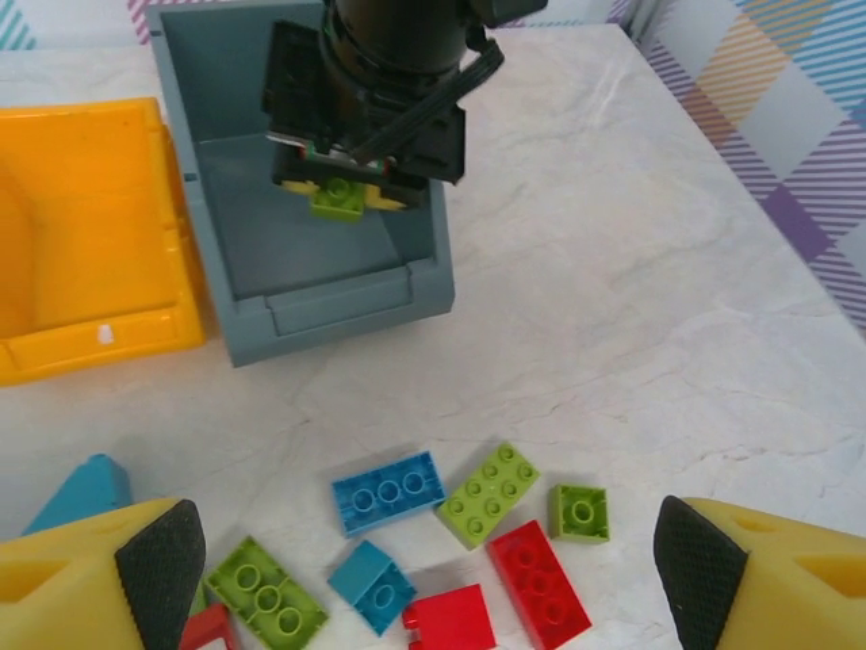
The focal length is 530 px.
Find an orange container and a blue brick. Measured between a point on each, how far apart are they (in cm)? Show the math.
Orange container: at (100, 274), depth: about 38.2 cm
Blue brick: at (374, 497), depth: about 31.3 cm
Gap across the image: about 24.8 cm
Depth gap = 38.2 - 31.3 = 6.9 cm
Total distance = sqrt(gap across the image^2 + depth gap^2) = sqrt(24.8^2 + 6.9^2) = 25.7 cm
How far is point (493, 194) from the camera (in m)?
0.48
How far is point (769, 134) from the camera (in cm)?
58.5
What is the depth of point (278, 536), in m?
0.32
